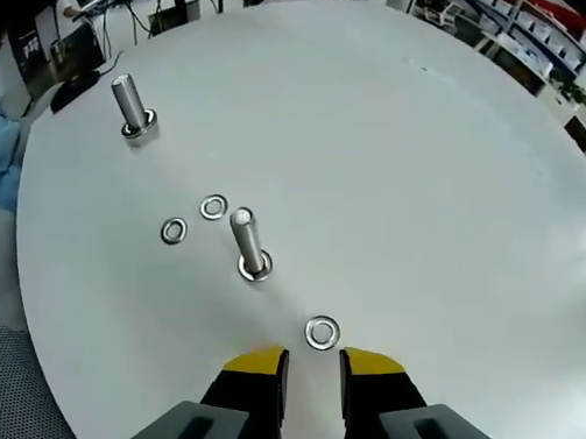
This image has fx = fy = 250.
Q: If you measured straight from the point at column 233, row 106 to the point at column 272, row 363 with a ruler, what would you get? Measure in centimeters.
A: That's roughly 21.1 centimeters.
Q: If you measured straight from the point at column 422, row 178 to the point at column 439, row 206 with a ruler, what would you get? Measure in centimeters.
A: That's roughly 2.7 centimeters.
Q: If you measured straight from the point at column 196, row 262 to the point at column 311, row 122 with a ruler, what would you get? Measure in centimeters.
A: That's roughly 14.5 centimeters.
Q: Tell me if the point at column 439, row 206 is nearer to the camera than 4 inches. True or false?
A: false
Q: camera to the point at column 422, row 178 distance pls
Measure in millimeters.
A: The point at column 422, row 178 sits about 179 millimeters away.
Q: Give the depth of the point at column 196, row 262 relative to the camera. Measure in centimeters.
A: 13.6 centimeters or so.
